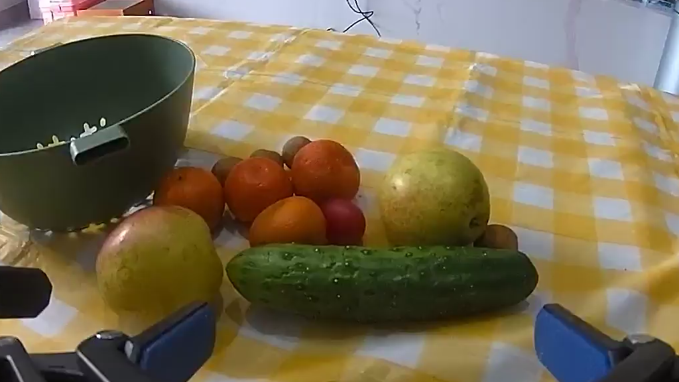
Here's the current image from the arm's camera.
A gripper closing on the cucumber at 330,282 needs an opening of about 0.037 metres.
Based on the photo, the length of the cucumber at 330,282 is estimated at 0.159 metres.
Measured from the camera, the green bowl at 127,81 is 0.390 metres away.
